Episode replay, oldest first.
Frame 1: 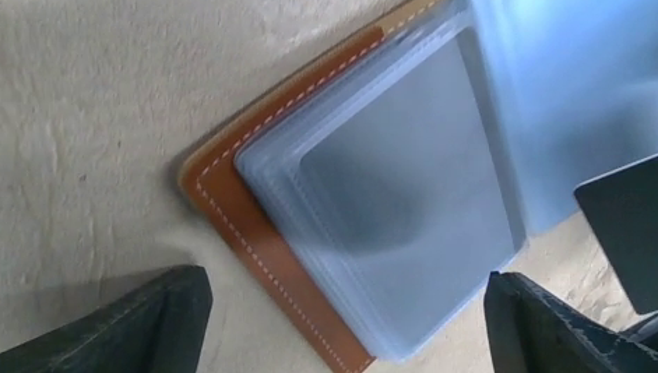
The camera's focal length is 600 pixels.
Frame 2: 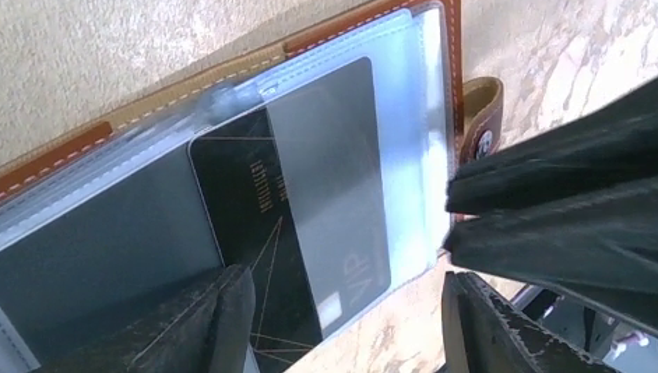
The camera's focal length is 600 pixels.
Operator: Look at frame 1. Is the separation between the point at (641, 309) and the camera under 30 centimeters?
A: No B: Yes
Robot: B
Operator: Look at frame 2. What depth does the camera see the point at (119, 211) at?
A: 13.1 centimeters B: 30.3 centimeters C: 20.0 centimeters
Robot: A
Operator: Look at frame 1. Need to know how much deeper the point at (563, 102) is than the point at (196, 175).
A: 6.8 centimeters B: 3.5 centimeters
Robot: B
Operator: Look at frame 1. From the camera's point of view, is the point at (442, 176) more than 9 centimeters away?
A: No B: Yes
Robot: B
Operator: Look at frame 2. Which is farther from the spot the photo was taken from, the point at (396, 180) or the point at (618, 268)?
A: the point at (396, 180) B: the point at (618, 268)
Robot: A
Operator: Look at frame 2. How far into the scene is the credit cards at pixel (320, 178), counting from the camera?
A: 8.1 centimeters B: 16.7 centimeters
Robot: B
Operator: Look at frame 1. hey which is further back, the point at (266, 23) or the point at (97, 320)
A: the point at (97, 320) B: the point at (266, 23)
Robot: B
